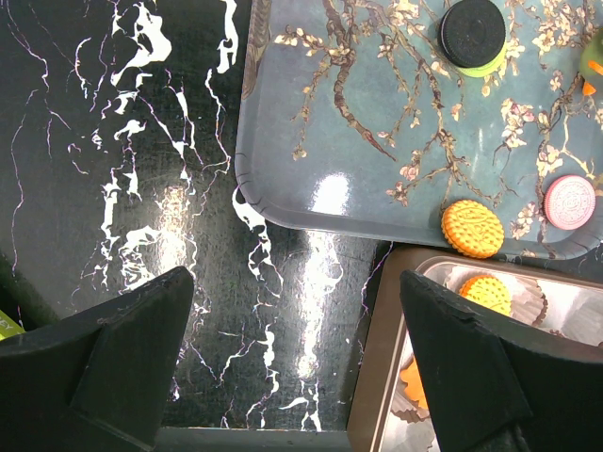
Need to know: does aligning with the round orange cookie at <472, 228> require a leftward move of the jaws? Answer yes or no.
no
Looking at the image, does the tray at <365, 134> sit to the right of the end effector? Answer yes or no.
yes
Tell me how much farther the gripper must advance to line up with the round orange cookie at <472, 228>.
3.7 in
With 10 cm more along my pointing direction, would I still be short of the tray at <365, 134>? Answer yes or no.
yes
